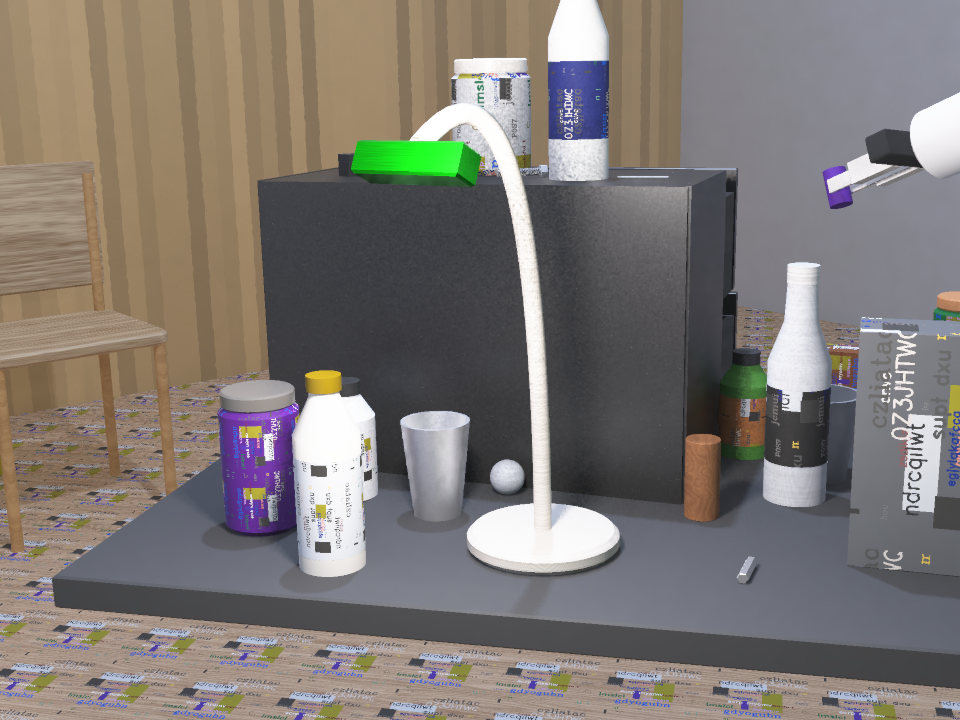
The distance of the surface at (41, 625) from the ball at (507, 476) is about 154.0 centimetres.
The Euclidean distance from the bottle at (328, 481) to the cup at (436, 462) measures 14.8 centimetres.
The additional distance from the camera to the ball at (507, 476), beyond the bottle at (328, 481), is 19.2 centimetres.
